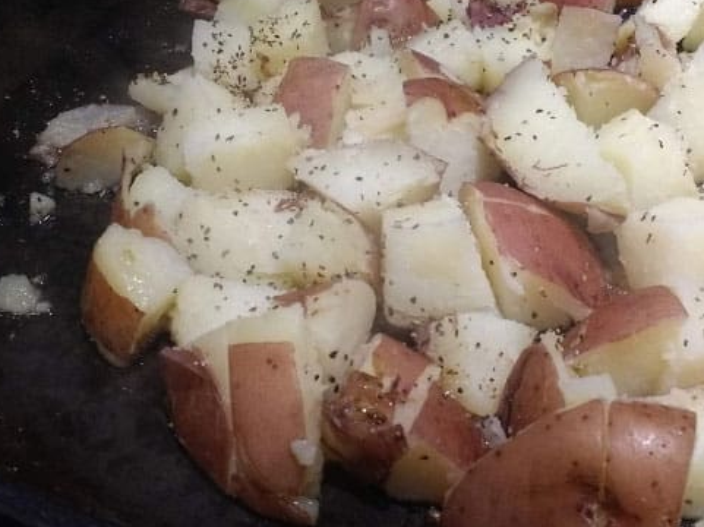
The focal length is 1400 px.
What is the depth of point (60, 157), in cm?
35.2
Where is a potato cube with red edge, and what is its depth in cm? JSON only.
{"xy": [577, 496], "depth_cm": 25.5}
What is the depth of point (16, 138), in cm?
36.7
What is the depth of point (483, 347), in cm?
29.4
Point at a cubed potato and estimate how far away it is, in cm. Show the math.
Pixel: (369, 176)
Endpoints: (293, 173), (439, 179)
Size in pixels = √((439 - 293)² + (179 - 173)²) = 146 px
Real size ≈ 3.4 cm
Depth = focal length × real size / size in pixels = 1400 × 3.4 / 146 = 32.6 cm
